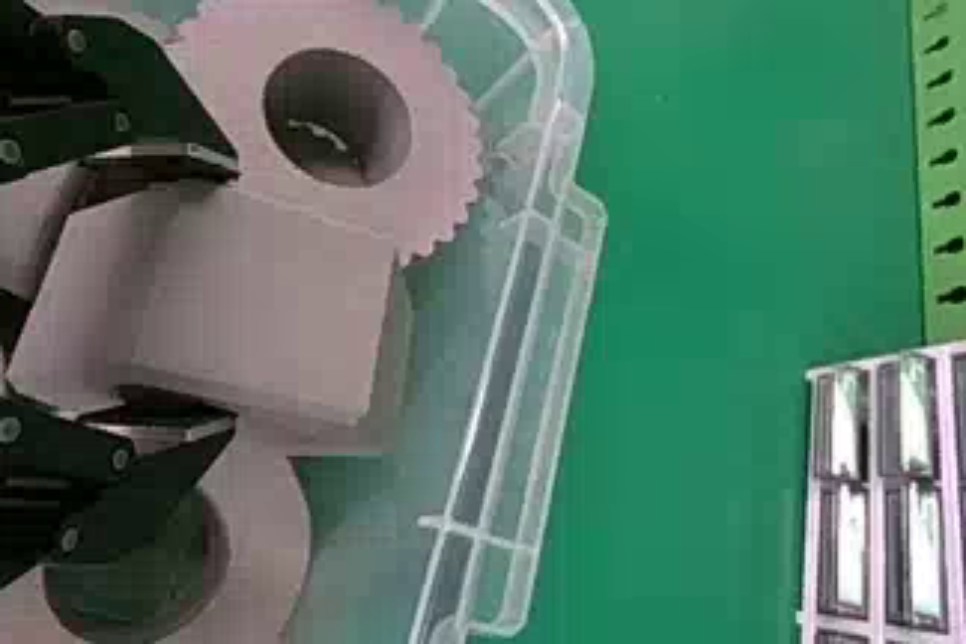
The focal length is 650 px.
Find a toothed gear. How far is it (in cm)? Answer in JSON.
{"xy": [302, 58], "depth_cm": 21.3}
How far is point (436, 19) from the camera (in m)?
0.24
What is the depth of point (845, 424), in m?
0.41
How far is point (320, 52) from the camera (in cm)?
21.4
